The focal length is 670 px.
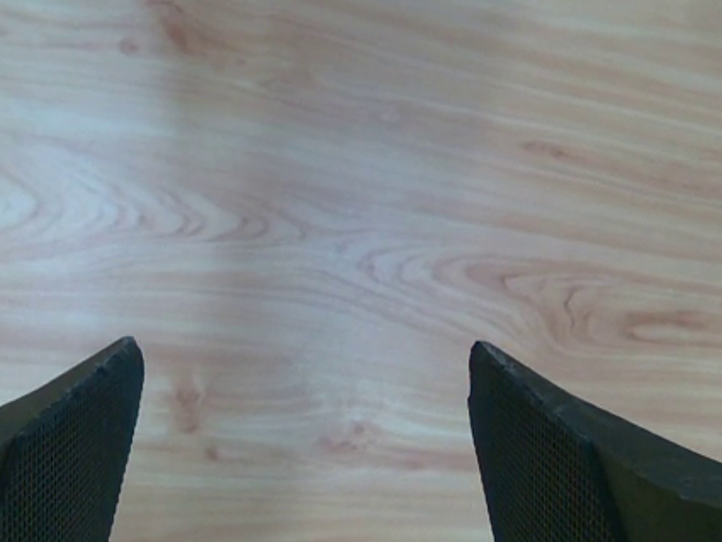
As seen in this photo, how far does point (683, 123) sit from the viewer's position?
338mm

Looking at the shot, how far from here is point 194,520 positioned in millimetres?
353

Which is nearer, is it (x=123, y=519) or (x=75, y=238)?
(x=75, y=238)

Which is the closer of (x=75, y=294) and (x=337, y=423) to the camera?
(x=75, y=294)

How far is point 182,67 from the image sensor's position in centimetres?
27.2

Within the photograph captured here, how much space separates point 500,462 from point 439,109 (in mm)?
212

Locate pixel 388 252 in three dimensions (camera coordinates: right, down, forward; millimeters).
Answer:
(13, -9, 324)

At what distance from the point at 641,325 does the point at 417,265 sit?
0.138 m

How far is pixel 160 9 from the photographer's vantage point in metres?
0.262

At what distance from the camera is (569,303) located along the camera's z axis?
1.181ft

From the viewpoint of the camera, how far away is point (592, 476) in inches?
3.35

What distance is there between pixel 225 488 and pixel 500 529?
25.5 centimetres

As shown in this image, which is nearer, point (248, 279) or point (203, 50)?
point (203, 50)

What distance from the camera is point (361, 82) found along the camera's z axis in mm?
292

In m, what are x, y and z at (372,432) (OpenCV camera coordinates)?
(0.006, 0.087, 0.359)

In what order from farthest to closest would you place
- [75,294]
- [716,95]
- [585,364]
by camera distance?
[585,364]
[716,95]
[75,294]

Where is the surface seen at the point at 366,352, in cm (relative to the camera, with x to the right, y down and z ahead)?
(0.2, 4.2, 34.1)

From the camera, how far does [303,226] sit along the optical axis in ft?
1.016

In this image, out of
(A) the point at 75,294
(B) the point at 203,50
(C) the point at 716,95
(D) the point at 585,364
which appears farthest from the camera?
(D) the point at 585,364

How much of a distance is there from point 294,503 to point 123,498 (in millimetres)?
92

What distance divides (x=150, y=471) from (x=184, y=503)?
0.091 feet

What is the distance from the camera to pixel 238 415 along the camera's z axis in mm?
336

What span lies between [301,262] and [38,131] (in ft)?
0.424
